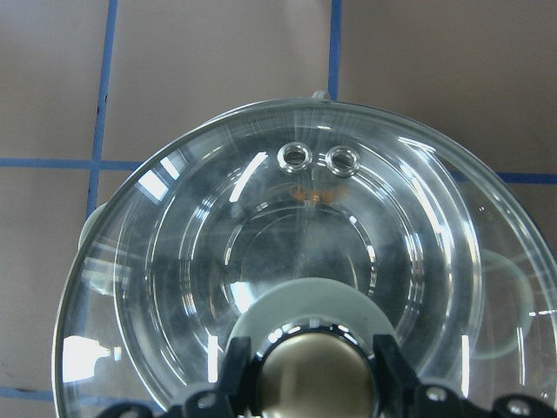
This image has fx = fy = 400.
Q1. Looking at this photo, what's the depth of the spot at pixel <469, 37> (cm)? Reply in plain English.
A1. Looking through the camera, the spot at pixel <469, 37> is about 40.1 cm away.

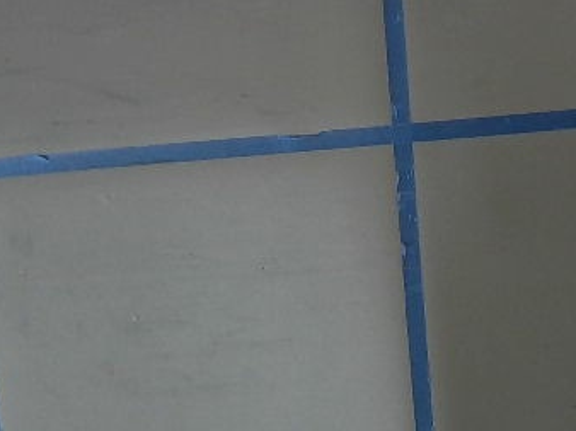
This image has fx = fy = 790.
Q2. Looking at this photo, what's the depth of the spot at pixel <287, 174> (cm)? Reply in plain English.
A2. Looking through the camera, the spot at pixel <287, 174> is about 41.4 cm away.

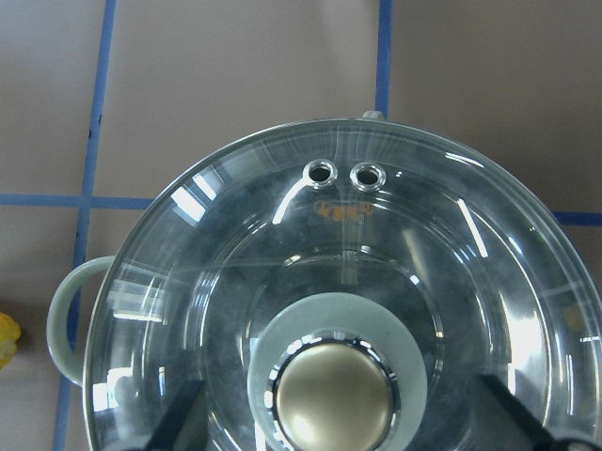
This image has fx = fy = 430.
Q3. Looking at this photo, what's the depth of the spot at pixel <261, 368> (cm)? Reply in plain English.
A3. Looking through the camera, the spot at pixel <261, 368> is about 15.2 cm away.

